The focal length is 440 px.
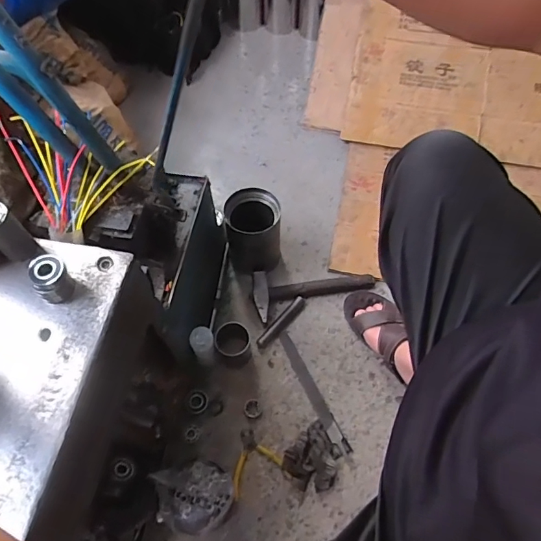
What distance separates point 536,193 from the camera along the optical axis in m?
1.104

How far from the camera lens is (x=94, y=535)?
2.183 ft

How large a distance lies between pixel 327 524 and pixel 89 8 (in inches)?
53.32

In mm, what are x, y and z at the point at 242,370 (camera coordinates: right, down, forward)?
(-59, 209, 916)

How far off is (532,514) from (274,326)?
72.4 cm

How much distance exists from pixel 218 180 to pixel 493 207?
2.580 feet

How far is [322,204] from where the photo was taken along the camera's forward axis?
3.706 feet

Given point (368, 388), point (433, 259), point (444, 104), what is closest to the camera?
point (433, 259)

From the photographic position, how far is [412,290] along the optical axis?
21.57 inches

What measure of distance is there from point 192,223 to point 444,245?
17.59 inches

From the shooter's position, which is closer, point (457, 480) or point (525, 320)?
point (457, 480)

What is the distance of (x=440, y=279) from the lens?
1.738 ft

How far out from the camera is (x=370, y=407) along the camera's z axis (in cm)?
87.2

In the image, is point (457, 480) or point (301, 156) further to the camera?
point (301, 156)

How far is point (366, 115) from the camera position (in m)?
1.218

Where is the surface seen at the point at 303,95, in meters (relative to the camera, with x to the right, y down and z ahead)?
(0.098, -0.526, 1.316)

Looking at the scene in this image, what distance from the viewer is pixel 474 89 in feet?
3.884

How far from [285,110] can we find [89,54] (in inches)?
22.09

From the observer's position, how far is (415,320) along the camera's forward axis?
0.548 metres

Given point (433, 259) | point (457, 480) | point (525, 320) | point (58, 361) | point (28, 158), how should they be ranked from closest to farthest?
point (457, 480), point (525, 320), point (58, 361), point (433, 259), point (28, 158)

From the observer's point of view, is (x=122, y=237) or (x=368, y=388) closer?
(x=122, y=237)

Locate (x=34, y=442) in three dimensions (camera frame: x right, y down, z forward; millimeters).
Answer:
(-233, 170, 432)

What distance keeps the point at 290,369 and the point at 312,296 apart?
17.1 centimetres
